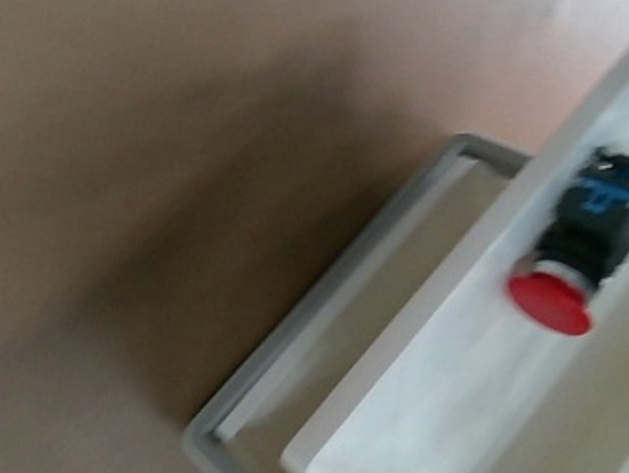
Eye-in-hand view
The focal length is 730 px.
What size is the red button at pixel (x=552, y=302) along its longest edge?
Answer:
4.1 centimetres.
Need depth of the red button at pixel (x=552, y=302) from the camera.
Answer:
33.8 centimetres.
